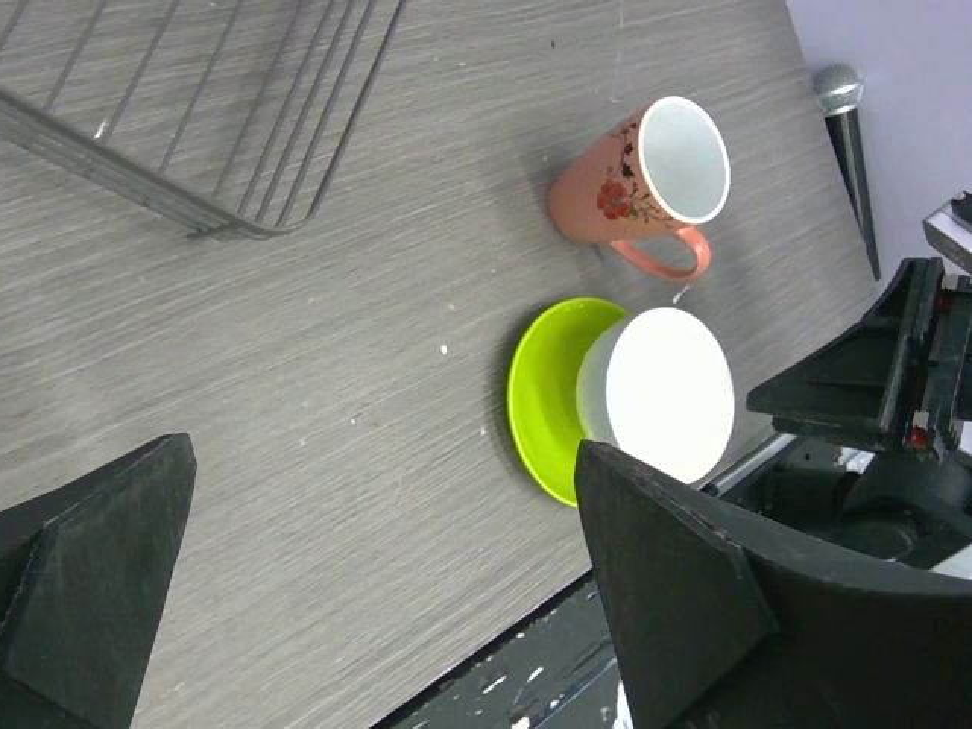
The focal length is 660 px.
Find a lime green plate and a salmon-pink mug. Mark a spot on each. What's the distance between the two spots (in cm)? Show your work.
Lime green plate: at (570, 325), depth ≈ 47.3 cm
Salmon-pink mug: at (641, 189), depth ≈ 39.7 cm
Offset in the image plane ≈ 8.2 cm
Depth offset = 47.3 - 39.7 = 7.6 cm
Distance = sqrt(offset in the image plane^2 + depth offset^2) = sqrt(8.2^2 + 7.6^2) = 11.2 cm
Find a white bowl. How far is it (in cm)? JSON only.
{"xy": [655, 380], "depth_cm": 43.0}
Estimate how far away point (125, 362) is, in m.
0.351
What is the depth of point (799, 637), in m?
0.067
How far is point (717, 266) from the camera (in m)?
0.569
